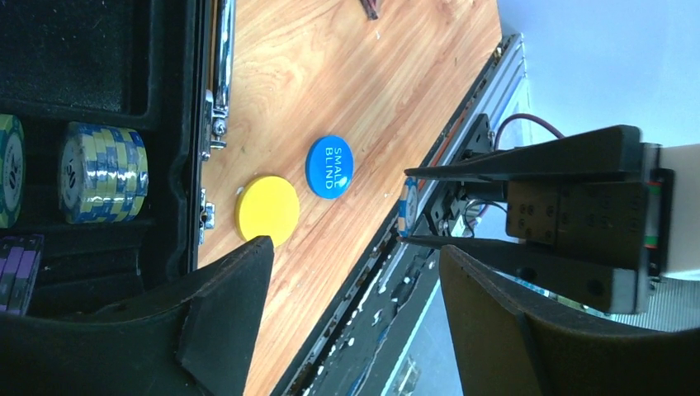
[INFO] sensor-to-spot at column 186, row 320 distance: 74mm
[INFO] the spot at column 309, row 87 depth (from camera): 262mm
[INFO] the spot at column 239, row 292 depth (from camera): 107mm
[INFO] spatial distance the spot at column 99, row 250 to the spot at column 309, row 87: 168mm
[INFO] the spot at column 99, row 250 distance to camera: 164mm
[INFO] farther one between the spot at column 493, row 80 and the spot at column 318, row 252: the spot at column 493, row 80
